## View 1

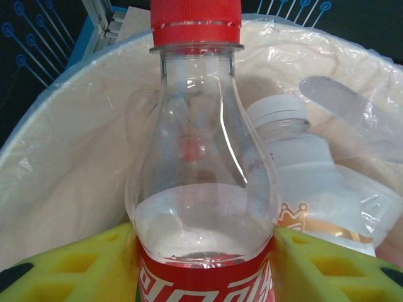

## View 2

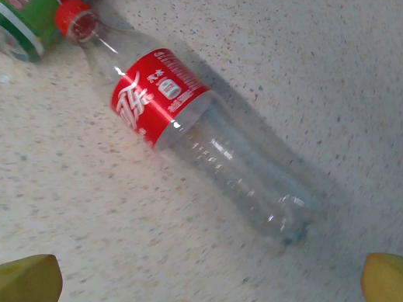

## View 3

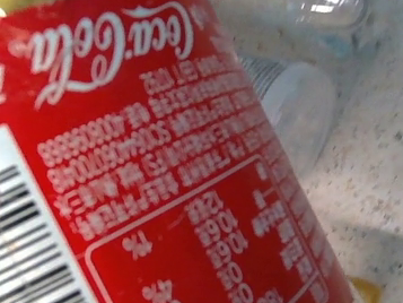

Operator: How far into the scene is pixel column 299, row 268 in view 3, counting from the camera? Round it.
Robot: 6 cm
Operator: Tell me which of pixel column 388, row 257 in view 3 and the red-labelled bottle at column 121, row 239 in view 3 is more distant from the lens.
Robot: pixel column 388, row 257 in view 3
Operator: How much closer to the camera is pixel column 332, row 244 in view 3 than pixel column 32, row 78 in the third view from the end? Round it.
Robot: 16 cm
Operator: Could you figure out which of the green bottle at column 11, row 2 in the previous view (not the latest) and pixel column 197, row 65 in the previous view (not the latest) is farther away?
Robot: pixel column 197, row 65 in the previous view (not the latest)
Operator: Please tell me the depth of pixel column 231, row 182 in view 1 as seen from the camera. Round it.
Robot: 7 cm
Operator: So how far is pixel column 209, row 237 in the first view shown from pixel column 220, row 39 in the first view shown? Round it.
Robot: 6 cm
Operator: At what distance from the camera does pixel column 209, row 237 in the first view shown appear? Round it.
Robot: 7 cm
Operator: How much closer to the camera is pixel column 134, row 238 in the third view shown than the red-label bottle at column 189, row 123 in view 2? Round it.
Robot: 15 cm
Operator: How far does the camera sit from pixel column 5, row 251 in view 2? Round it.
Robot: 21 cm
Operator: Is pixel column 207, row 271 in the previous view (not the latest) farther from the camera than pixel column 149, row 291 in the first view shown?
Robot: yes
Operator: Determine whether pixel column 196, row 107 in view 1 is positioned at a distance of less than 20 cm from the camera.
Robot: yes
